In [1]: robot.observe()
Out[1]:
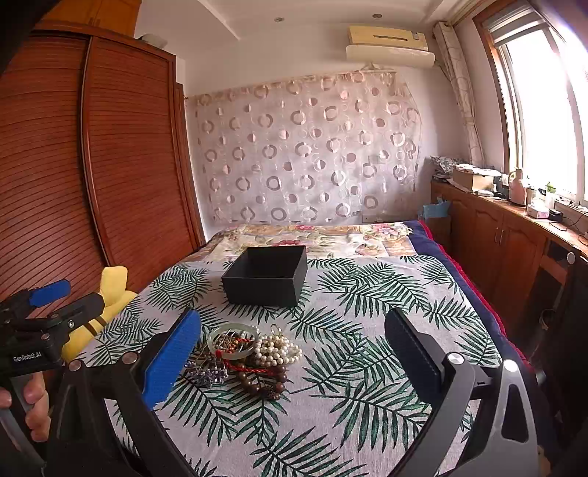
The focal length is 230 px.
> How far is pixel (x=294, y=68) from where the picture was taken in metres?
1.70 m
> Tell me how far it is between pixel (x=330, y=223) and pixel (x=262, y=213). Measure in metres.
0.72 m
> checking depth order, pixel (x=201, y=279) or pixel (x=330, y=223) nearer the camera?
pixel (x=201, y=279)
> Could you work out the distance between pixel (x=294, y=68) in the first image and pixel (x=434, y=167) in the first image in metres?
1.69 m
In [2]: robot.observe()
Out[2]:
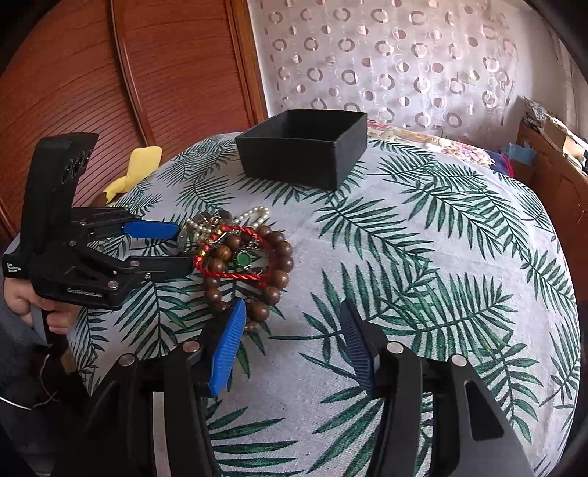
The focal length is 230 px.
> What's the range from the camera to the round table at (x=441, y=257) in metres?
0.15 m
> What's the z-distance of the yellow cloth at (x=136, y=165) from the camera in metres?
0.52 m
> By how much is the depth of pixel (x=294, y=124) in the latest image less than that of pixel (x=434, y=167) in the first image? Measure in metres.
1.53 m
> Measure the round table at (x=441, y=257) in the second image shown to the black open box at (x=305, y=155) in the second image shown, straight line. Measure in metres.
0.16 m
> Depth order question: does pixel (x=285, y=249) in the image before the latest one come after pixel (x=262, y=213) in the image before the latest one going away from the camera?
no
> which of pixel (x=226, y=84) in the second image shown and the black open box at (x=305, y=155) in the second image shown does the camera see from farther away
pixel (x=226, y=84) in the second image shown
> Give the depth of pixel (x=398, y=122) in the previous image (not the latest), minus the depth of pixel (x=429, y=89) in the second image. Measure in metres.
0.48 m
